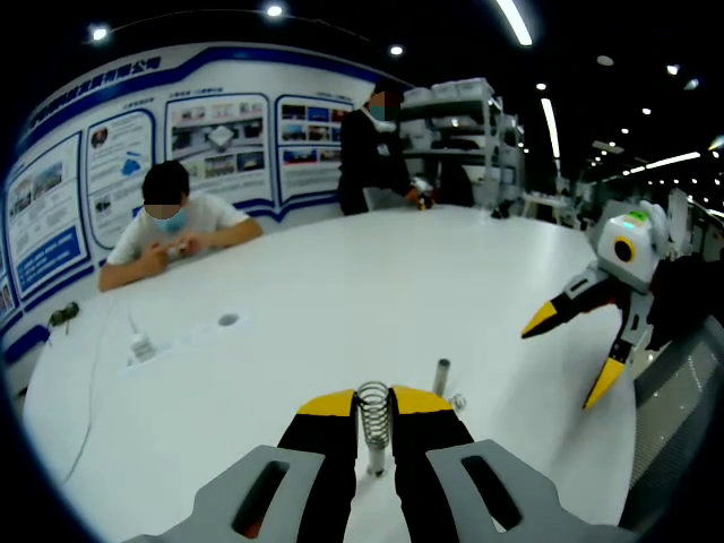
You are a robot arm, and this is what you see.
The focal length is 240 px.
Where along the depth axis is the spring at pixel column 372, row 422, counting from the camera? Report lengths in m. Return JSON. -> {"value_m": 0.11}
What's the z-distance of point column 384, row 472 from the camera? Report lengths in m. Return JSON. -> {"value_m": 0.15}
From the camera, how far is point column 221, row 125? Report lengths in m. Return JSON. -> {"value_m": 1.39}
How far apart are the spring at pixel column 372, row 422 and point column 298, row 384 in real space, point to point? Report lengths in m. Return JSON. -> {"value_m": 0.16}
